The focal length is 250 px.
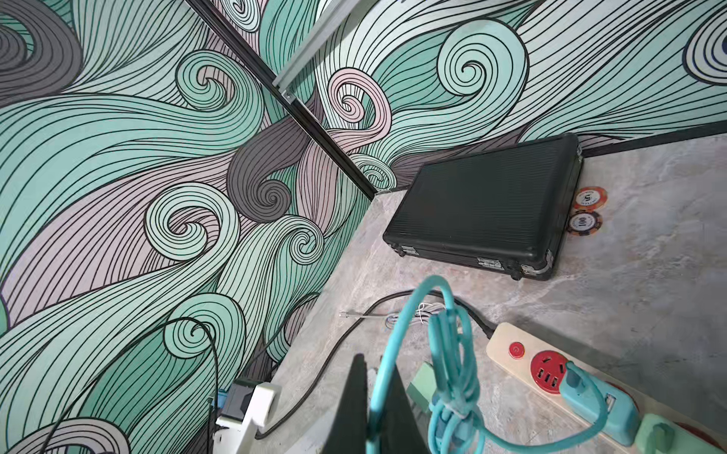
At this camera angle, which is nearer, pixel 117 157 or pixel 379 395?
pixel 379 395

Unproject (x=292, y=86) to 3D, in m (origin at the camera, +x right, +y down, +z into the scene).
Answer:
(-0.200, -0.333, 0.658)

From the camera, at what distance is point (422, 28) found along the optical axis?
425mm

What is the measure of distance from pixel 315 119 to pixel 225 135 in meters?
0.233

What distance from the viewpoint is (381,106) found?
580 mm

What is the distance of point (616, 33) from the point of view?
0.326 metres

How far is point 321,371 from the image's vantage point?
49.3cm

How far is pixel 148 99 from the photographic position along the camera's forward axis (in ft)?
1.689

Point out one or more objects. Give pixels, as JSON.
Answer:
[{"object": "teal cable", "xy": [448, 354]}]

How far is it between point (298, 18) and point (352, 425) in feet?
2.068

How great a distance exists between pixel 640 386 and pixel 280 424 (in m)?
0.535

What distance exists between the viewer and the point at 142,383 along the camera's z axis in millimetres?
497

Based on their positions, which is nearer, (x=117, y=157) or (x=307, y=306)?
(x=117, y=157)

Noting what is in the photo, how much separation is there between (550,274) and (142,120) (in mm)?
750

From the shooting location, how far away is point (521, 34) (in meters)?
0.372

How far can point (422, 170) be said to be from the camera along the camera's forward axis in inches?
22.84

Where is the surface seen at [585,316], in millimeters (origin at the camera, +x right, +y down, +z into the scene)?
(245, 98, 290)
